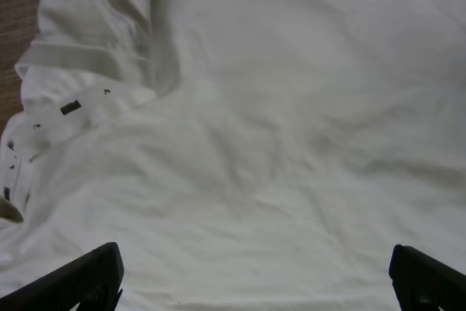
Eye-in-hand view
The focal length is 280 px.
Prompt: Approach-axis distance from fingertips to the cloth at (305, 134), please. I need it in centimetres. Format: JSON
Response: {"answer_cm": 8.0}

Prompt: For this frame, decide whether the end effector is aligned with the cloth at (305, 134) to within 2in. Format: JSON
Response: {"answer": true}

